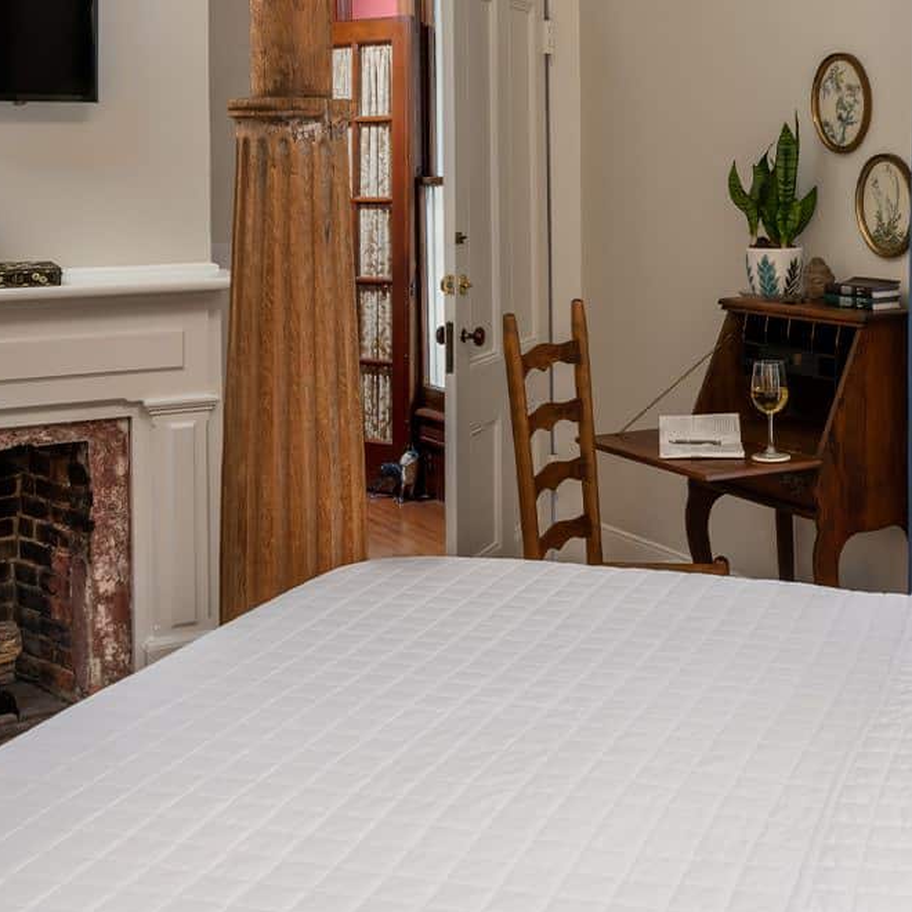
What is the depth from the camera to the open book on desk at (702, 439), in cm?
366.4
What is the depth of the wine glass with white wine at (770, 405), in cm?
347.7
